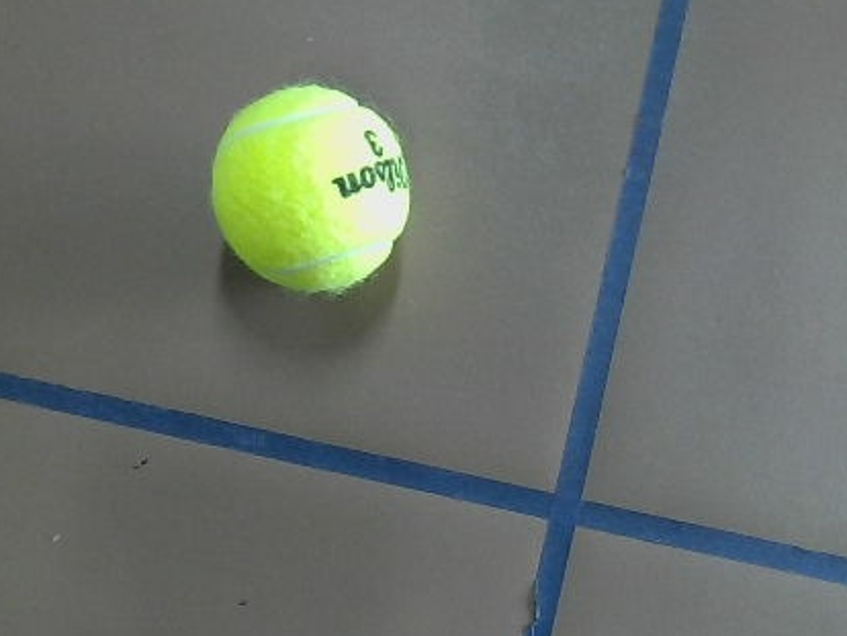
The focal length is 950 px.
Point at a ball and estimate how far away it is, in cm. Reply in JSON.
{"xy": [309, 168], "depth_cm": 29.9}
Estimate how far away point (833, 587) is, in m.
0.35
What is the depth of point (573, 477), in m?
0.36
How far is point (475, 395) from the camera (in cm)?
35.8
